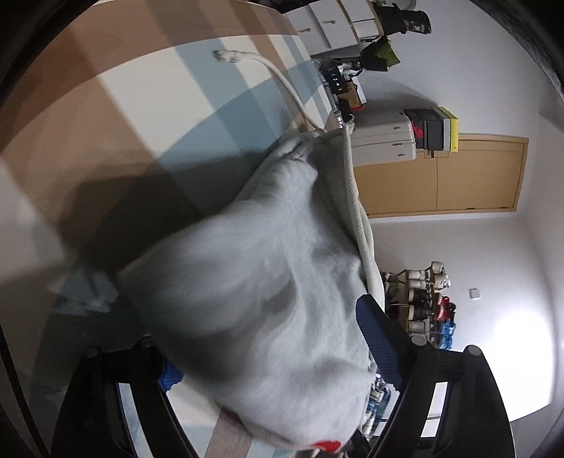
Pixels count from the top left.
Tell me if the point at (x=102, y=246) is nearer to the camera than 0.043 metres.
1) No
2) Yes
1)
Check whether the point at (x=437, y=330) lies at a greater depth than the point at (x=416, y=132).
1) Yes
2) No
2)
Is the point at (x=427, y=160) in front of the point at (x=430, y=136), as seen from the camera?
1) No
2) Yes
1)
How far does the camera sit from the point at (x=202, y=115)?
1) 0.091 metres
2) 0.046 metres
3) 0.129 metres
4) 0.065 metres
3)
